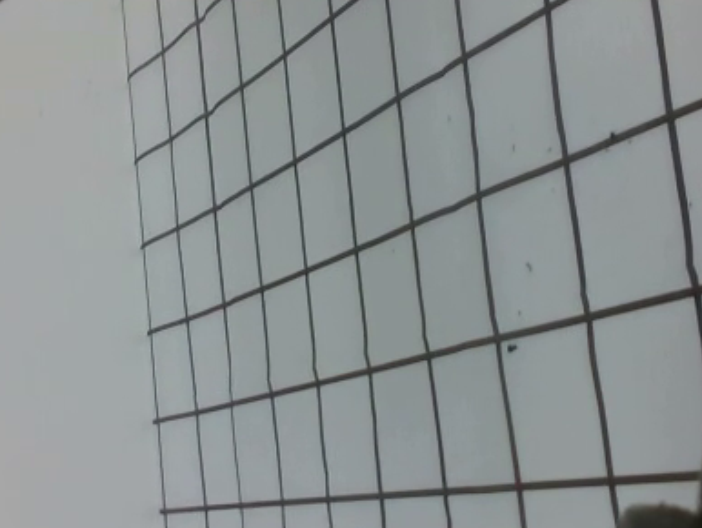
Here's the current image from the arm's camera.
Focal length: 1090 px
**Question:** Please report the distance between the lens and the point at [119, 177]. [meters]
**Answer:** 0.606 meters.

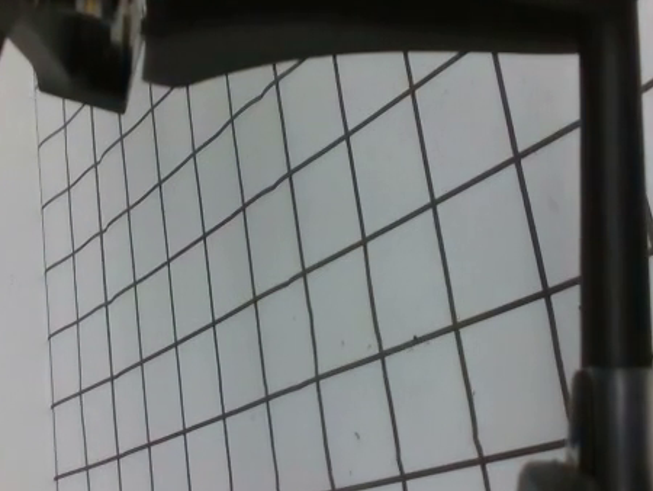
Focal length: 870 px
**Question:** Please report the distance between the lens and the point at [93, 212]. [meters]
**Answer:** 0.581 meters.

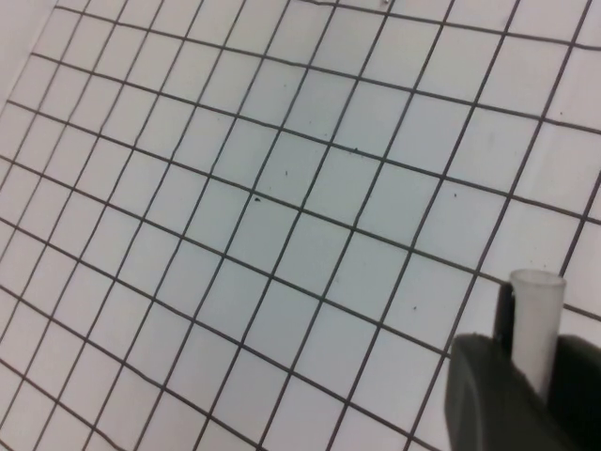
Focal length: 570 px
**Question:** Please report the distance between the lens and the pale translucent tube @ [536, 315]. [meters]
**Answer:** 0.109 meters.

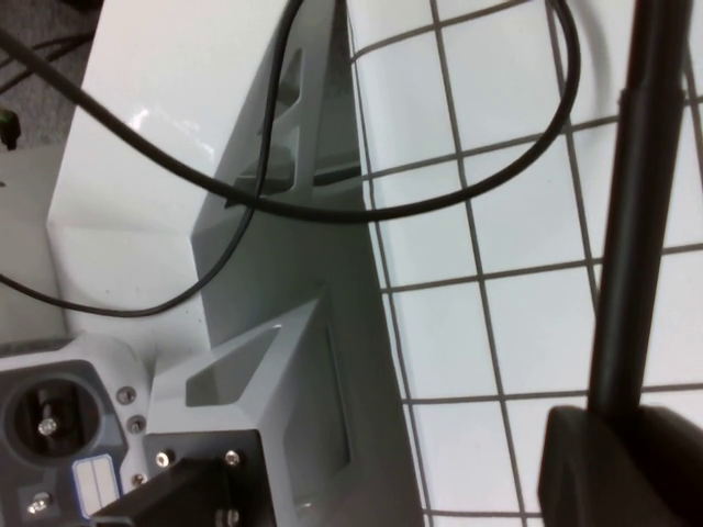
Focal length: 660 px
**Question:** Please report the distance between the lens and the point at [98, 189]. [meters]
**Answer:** 0.451 meters.

